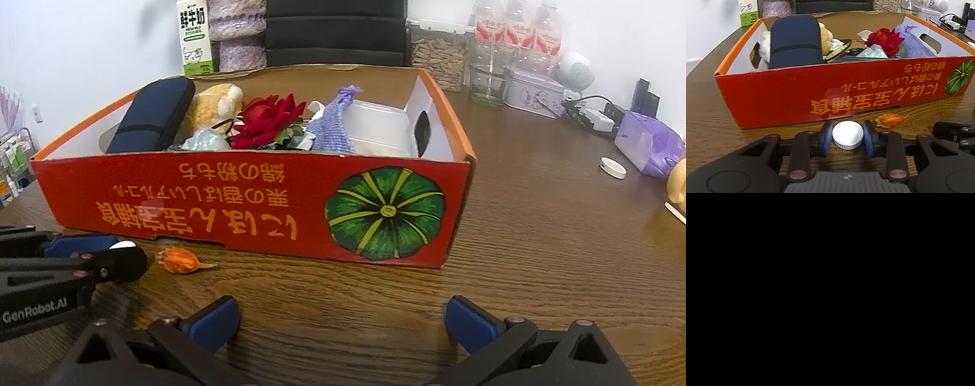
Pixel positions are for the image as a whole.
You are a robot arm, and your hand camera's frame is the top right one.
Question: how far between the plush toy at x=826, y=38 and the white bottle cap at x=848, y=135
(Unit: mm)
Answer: About 172 mm.

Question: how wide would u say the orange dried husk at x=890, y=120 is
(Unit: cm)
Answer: 1.6 cm

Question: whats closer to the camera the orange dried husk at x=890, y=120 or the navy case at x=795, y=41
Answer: The orange dried husk is closest.

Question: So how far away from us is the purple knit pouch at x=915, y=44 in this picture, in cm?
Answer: About 24.6 cm from the camera.

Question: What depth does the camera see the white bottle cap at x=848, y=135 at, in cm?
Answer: Close to 14.7 cm.

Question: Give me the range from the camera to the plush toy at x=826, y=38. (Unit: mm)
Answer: It's about 267 mm away.

